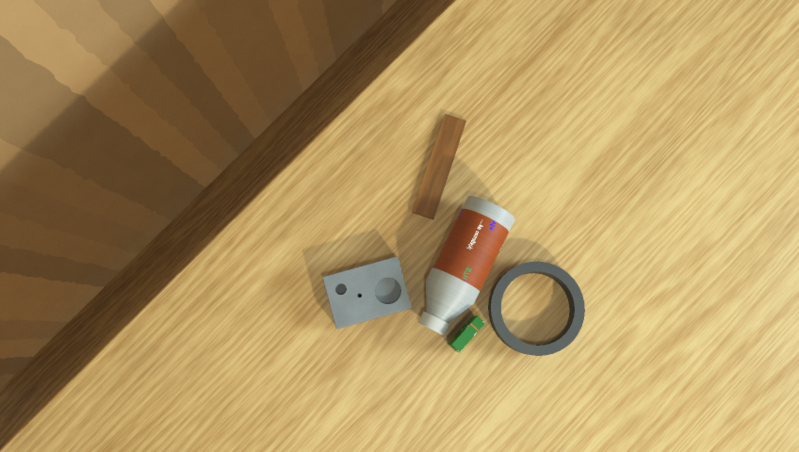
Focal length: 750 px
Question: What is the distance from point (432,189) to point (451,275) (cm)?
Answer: 11 cm.

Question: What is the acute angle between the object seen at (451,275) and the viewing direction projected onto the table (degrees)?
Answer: 27°.

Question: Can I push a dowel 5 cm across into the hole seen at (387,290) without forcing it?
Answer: No.

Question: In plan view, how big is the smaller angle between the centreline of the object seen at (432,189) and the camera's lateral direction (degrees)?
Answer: 71°.

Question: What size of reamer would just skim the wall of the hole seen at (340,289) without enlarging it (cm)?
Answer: 1 cm.

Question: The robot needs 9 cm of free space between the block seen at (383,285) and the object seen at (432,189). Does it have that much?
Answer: No.

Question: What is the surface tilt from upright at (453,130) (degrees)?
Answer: 90°.

